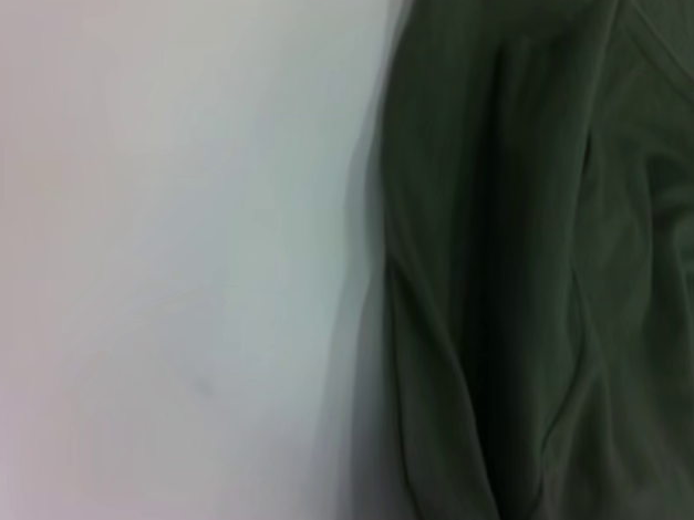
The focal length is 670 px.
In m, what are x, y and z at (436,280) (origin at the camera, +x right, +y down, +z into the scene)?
(0.027, 0.006, 0.205)

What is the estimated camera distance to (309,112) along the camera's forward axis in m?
0.191

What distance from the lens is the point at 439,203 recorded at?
0.210 metres

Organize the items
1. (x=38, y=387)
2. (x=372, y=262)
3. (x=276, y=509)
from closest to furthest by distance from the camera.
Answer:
(x=38, y=387) → (x=276, y=509) → (x=372, y=262)

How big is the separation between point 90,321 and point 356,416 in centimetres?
7.8

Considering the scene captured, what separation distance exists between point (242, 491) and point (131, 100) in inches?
3.81

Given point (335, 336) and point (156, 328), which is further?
point (335, 336)

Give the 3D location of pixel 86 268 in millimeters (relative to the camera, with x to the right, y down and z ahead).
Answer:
(-56, 2, 146)

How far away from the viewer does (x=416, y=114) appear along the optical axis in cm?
21.0

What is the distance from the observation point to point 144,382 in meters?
0.151

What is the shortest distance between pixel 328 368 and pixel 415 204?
0.058m

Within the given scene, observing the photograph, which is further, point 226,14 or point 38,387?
point 226,14

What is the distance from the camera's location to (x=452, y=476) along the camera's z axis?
0.191 m

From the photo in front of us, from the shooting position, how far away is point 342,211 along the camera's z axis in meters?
0.194

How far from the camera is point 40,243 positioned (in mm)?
141

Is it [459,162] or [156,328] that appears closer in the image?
[156,328]

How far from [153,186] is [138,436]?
5.7cm

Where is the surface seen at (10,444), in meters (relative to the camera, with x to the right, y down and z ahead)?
(-0.066, 0.036, 0.133)

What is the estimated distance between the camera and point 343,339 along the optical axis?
188mm

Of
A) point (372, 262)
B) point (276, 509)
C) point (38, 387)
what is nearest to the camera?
point (38, 387)

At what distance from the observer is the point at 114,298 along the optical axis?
14.9cm

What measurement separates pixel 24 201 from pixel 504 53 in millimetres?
154

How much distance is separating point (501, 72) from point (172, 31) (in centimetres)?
10.8
